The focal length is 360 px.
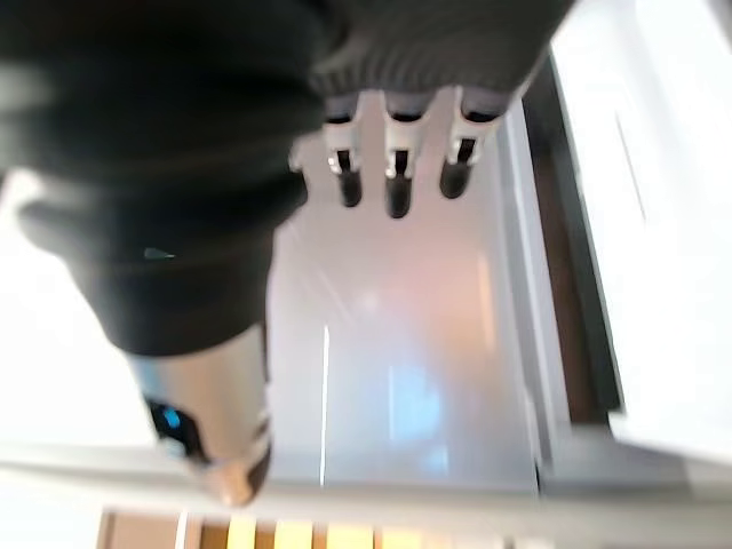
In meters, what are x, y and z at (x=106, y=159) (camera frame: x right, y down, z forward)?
(-0.033, -0.018, 0.050)

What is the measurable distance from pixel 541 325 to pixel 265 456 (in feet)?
1.329

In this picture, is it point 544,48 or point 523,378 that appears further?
point 523,378

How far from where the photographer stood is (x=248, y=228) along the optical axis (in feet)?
0.207

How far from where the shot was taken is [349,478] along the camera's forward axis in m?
0.399

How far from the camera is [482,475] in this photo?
0.371 metres

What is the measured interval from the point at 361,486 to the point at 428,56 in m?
0.404

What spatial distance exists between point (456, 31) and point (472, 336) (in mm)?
389

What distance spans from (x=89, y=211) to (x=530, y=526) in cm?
38.6

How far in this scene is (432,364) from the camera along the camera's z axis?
1.385ft

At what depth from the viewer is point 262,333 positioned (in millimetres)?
83

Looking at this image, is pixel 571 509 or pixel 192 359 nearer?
pixel 192 359

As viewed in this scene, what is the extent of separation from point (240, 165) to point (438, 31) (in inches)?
1.78

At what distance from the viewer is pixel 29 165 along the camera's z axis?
0.165ft

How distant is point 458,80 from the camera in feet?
0.268

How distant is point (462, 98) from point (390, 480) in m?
0.377

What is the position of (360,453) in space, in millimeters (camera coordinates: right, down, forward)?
(14, 181, 406)

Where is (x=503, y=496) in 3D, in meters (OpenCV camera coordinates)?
(0.151, 0.200, 0.353)

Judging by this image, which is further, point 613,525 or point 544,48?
point 613,525

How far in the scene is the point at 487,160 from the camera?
0.514 metres

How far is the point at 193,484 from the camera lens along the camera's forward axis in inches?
15.83
